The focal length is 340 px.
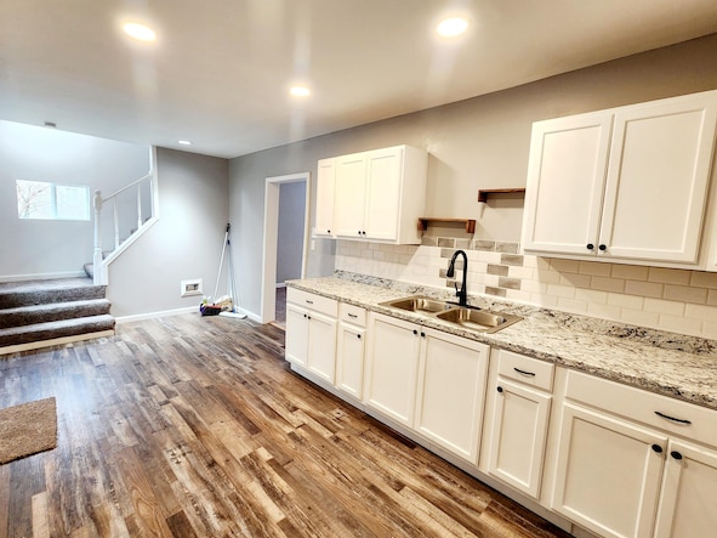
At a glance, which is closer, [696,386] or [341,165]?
[696,386]

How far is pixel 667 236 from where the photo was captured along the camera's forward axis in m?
1.59

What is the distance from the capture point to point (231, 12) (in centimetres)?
162

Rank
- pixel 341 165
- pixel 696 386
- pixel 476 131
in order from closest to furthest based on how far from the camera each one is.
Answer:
pixel 696 386 → pixel 476 131 → pixel 341 165

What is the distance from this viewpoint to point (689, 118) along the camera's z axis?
1514 mm

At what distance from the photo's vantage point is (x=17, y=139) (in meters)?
4.60

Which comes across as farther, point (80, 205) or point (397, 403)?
point (80, 205)

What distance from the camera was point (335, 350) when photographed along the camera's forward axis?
111 inches

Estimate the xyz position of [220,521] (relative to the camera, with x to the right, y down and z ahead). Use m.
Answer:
(-0.69, 1.26, 1.69)

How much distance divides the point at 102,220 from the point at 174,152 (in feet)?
6.15

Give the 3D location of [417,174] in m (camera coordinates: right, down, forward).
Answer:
(0.48, -0.77, 2.75)

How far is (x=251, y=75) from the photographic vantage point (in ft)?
7.54

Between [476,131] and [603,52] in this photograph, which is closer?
[603,52]

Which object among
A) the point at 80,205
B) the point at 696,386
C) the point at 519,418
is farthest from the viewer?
the point at 80,205

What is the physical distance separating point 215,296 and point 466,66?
4.90 meters

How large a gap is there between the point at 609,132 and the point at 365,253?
2.12 metres

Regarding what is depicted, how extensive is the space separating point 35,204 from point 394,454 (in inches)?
239

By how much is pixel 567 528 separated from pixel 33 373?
4.35 meters

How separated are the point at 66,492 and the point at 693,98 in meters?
3.64

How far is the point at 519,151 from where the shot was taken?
7.56 feet

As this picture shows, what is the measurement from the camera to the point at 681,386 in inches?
52.7

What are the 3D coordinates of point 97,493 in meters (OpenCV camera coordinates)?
(-1.42, 1.22, 1.82)

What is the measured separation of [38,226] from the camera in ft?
16.0
